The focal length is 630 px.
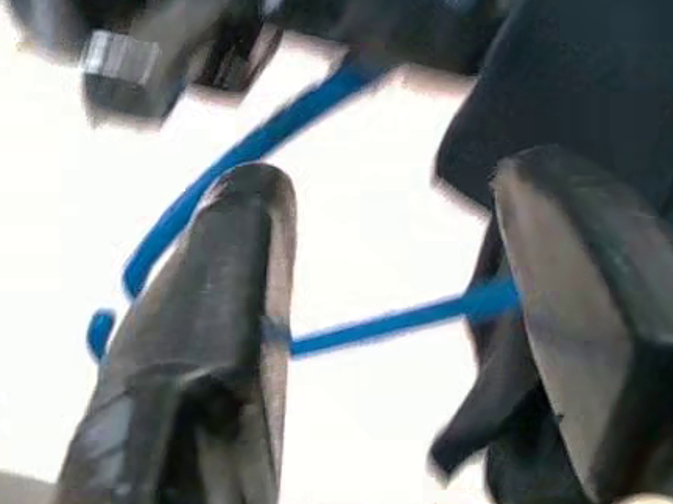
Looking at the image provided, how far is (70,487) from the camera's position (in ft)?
0.215

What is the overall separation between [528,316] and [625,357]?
1.06 inches

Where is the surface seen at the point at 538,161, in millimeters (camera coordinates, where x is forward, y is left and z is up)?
(87, -29, 13)

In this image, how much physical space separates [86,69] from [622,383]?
11.1cm

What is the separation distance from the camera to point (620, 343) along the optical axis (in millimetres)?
63

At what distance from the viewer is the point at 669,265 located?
0.065 meters

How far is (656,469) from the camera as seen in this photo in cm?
6.8

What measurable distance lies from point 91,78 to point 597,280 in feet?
0.340

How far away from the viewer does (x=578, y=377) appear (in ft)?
0.238

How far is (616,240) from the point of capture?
0.068m

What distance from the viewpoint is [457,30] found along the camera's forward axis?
0.126 metres

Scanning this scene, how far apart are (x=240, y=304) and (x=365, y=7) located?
0.278 ft

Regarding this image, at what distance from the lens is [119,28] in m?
0.124

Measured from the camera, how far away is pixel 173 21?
12.1 centimetres

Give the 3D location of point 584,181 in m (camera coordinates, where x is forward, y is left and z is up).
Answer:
(0.079, -0.032, 0.009)

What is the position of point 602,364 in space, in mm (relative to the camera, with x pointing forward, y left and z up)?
(67, -29, -12)
